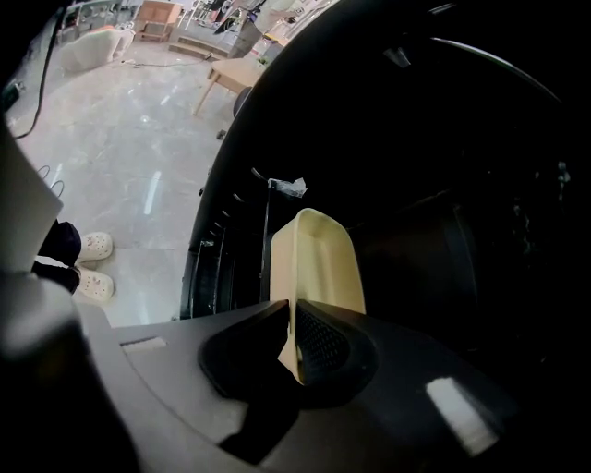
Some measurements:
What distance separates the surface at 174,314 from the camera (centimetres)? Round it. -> 47 cm.
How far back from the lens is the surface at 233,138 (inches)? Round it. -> 5 in.
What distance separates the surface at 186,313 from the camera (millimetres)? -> 473 mm.
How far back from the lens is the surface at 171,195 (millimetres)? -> 601 mm.
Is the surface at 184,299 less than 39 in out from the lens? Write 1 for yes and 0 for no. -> 1
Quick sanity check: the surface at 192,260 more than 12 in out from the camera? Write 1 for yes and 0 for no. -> 1
